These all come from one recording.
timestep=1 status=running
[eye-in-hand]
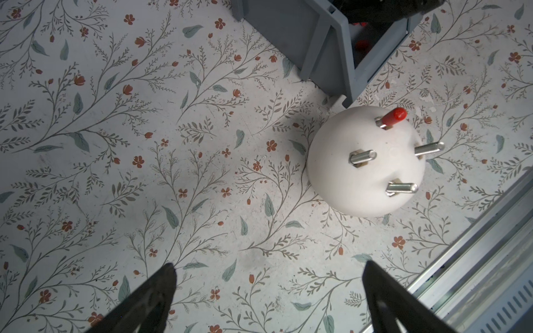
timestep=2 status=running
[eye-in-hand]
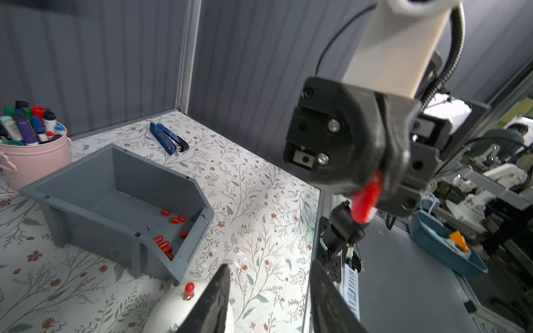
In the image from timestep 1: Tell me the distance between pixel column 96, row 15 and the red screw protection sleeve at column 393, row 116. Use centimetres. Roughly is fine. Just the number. 44
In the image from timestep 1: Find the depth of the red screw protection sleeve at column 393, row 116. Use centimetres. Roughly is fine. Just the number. 15
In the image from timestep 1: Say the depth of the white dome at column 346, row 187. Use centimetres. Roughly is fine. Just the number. 18
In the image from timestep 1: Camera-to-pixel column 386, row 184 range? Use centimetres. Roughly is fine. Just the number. 17
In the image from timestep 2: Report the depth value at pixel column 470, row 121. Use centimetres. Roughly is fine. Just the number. 32
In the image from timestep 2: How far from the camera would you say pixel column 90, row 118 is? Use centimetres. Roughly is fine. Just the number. 55
